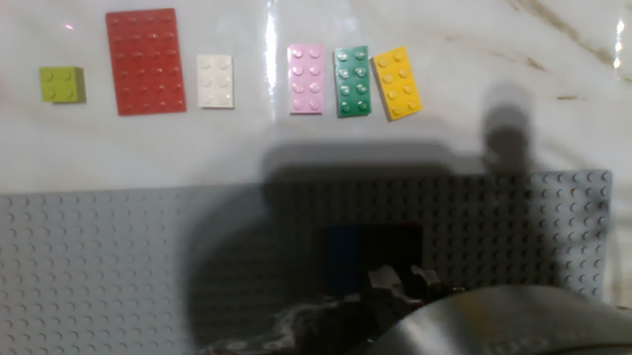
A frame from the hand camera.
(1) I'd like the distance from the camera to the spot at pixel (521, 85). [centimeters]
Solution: About 22.8cm.
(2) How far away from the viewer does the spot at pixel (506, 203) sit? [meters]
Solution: About 0.236m.
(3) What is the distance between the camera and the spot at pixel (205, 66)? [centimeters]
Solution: About 20.9cm.
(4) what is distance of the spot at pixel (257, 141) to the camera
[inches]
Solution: About 8.8in.
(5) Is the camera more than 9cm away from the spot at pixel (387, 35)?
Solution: Yep.
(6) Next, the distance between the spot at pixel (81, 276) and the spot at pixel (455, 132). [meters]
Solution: About 0.204m.
